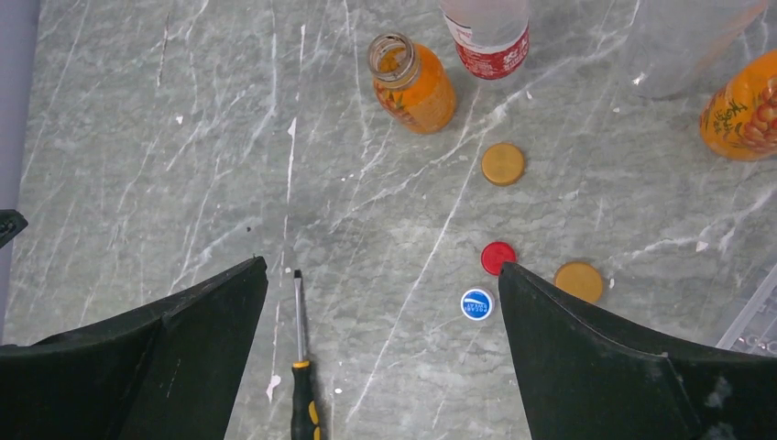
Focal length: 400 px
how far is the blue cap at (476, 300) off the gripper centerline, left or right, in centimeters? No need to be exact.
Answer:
right 8cm
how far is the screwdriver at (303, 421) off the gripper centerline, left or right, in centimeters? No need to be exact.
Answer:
left 9cm
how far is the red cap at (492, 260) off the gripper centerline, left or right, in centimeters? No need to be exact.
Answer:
right 10cm
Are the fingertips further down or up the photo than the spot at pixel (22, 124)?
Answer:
down
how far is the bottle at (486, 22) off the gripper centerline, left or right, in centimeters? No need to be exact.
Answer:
right 7cm
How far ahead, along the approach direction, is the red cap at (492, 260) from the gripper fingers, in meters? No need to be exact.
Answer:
0.13m
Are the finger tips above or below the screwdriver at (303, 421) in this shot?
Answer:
above
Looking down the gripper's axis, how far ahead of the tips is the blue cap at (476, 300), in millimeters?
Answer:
98mm
